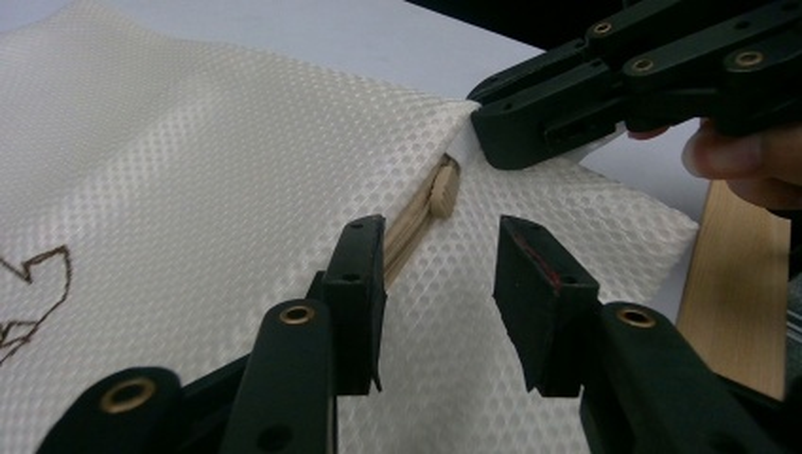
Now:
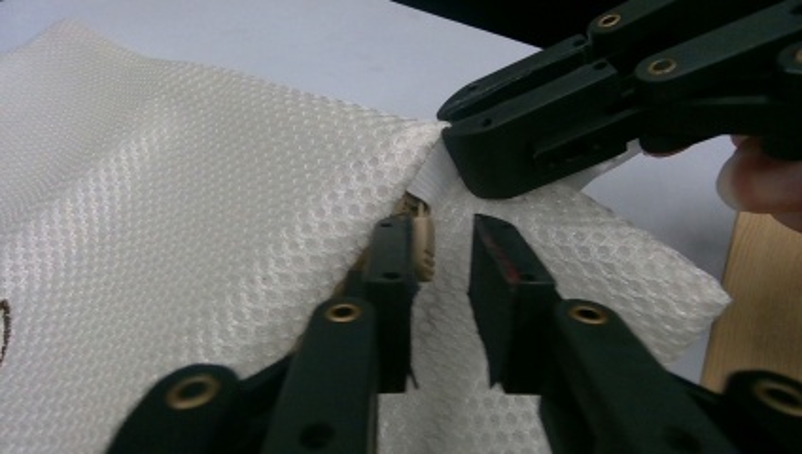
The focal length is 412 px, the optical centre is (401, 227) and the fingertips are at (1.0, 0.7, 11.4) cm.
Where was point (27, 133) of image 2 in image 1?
[57, 103]
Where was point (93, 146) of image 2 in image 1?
[131, 117]
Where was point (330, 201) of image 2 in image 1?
[376, 167]
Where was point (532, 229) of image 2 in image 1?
[546, 199]
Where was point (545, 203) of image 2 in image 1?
[552, 173]
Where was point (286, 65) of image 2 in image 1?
[303, 51]
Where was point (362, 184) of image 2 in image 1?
[403, 153]
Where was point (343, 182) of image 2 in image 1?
[386, 152]
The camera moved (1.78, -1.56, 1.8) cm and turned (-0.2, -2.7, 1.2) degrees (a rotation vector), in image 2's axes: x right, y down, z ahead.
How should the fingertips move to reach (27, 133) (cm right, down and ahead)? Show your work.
Match in image 1: (57, 103)
Lens distortion: small
Corrected for the turn = (57, 103) rotated by (0.2, 2.7, -1.2) degrees = (86, 113)
Disparity in x = 86 - 27 = 59 px
Pixels from centre = 86 - 401 = -315 px
Depth = (focal length × move right - pixels from centre × move ahead) / disparity = (412 × 1.78 - (-315) × 1.8) / 59 = (733.36 - (-567)) / 59 = 1300.36 / 59 = 22.0 cm
Right of the camera ≈ -20.2 cm
Down from the camera ≈ -5.1 cm
From the fingertips = (right, down, depth) - fingertips = (-20.2, -5.1, 22.0) - (1.0, 0.7, 11.4) = (-21.2, -5.8, 10.6) cm
Between the fingers? no
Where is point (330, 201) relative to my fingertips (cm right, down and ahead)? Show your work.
Match in image 1: (376, 167)
Lens distortion: small
Corrected for the turn = (376, 167) rotated by (0.2, 2.7, -1.2) degrees = (394, 166)
Disparity in x = 394 - 330 = 64 px
Pixels from centre = 394 - 401 = -7 px
Depth = (focal length × move right - pixels from centre × move ahead) / disparity = (412 × 1.78 - (-7) × 1.8) / 64 = (733.36 - (-12.6)) / 64 = 745.96 / 64 = 11.7 cm
Right of the camera = (x - centre x) × depth / focal length = (330 - 401) × 11.7 / 412 = -2.0 cm
Down from the camera = (y - centre y) × depth / focal length = (201 - 227) × 11.7 / 412 = -0.7 cm
From the fingertips = (right, down, depth) - fingertips = (-2.0, -0.7, 11.7) - (1.0, 0.7, 11.4) = (-3.0, -1.4, 0.3) cm
Between the fingers? maybe
